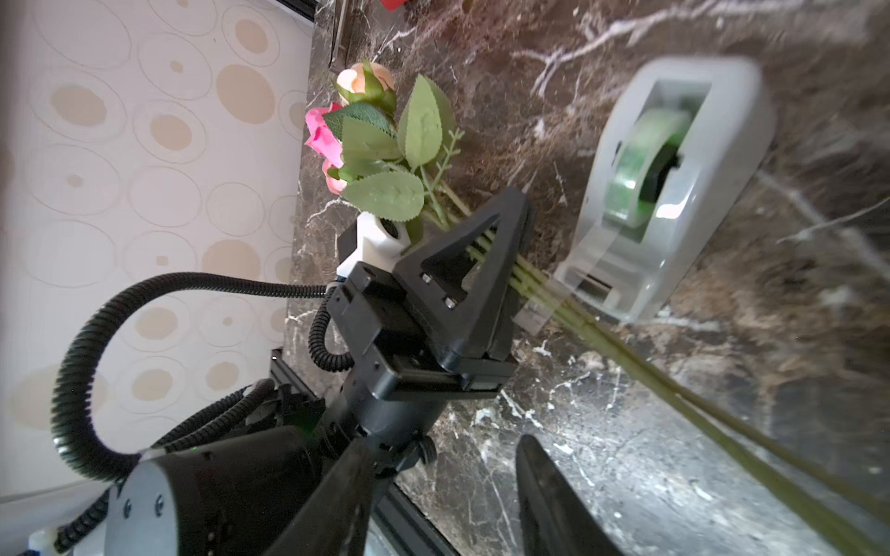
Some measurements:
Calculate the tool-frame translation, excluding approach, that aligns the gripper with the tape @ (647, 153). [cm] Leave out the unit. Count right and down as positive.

+9, -7

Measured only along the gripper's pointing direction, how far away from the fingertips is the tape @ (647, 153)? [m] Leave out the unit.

0.08

